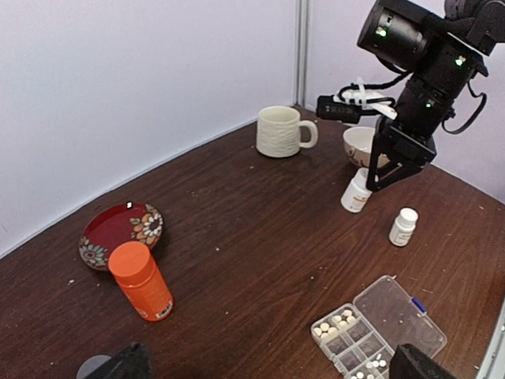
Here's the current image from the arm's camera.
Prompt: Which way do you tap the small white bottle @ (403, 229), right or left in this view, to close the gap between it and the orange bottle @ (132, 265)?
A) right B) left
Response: B

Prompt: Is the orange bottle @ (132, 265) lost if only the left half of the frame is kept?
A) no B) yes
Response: A

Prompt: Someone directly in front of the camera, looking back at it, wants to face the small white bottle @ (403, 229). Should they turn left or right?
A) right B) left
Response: B

